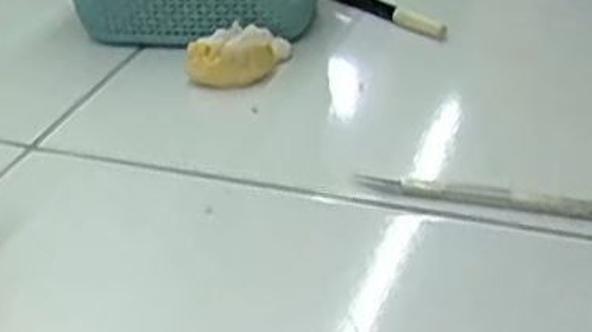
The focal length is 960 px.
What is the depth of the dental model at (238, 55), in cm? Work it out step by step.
Endpoints: (190, 82), (285, 39)
Real size ≈ 6.1 cm
Size in pixels = √((285 - 190)² + (82 - 39)²) = 104 px
Distance from the camera = focal length · real size / size in pixels = 960 · 6.1 / 104 = 56.3 cm
